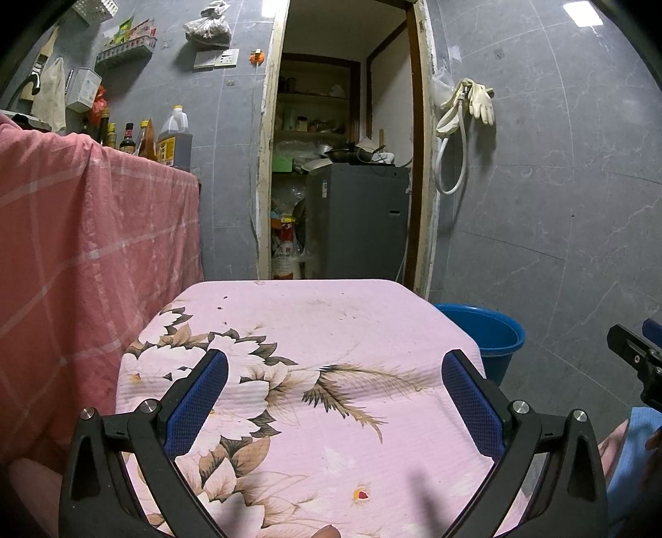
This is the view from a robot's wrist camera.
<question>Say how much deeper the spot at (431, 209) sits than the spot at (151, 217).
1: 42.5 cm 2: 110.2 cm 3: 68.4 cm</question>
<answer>3: 68.4 cm</answer>
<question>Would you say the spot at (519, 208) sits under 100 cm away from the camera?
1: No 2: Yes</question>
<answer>2: Yes</answer>
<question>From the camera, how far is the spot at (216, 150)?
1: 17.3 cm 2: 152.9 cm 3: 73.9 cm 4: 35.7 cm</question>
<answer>3: 73.9 cm</answer>
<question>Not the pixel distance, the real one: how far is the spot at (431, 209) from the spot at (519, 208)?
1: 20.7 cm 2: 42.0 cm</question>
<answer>2: 42.0 cm</answer>
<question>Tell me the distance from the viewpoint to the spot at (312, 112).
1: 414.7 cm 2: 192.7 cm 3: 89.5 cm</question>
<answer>2: 192.7 cm</answer>
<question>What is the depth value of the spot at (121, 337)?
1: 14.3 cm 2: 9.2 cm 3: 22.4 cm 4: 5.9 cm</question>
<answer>3: 22.4 cm</answer>
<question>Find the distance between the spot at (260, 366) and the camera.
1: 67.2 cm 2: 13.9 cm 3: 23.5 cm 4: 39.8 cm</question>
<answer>3: 23.5 cm</answer>
